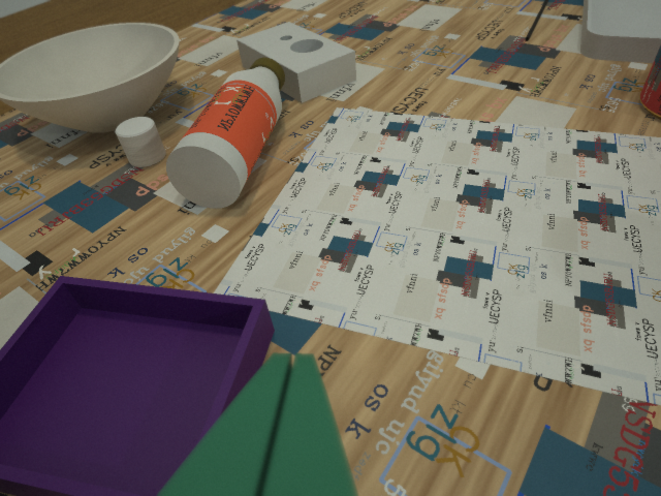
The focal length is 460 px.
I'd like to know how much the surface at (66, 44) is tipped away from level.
around 64°

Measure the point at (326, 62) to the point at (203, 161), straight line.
around 7 inches

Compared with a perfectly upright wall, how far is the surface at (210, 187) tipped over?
around 0°

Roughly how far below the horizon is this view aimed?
around 45°

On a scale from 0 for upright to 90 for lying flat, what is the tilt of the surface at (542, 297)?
around 90°

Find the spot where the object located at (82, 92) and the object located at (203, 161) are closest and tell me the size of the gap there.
around 2 inches

